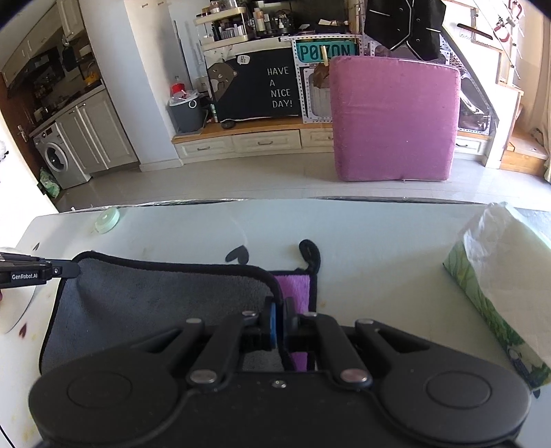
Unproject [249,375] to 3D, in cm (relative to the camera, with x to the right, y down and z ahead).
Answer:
(-0.8, 3.4, 5.7)

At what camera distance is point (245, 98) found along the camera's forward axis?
5.036ft

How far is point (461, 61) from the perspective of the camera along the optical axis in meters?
0.95

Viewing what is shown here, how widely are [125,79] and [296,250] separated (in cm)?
196.1

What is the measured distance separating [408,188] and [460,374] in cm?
155.7

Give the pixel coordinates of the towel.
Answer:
(155, 296)

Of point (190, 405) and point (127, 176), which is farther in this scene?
point (127, 176)

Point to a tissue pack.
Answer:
[506,286]

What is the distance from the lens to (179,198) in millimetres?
1638

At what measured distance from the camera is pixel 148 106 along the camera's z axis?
1525mm

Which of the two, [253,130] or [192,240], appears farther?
[253,130]

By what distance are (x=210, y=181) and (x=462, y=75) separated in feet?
6.02

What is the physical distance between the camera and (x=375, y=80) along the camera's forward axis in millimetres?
1047

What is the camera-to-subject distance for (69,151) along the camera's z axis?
73.49 inches

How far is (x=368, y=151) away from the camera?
131.7 centimetres

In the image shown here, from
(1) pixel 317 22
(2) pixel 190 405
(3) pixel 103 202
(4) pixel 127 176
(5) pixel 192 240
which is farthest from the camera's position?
(4) pixel 127 176

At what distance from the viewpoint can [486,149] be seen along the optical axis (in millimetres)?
1375

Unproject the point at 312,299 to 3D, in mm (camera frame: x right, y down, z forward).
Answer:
(28, 54, 227)

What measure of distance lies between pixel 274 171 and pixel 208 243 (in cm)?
143.0
